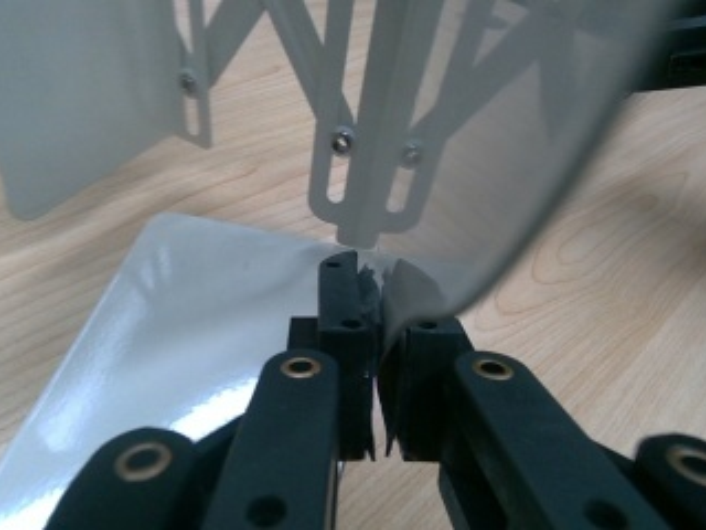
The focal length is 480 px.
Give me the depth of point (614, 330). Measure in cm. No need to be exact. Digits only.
20
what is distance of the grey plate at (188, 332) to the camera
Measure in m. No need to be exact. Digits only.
0.16
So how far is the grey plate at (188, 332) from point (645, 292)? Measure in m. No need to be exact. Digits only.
0.20
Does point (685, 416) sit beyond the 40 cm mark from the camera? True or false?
false
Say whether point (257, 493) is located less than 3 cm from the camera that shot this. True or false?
false
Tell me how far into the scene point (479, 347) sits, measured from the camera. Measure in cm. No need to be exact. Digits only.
18
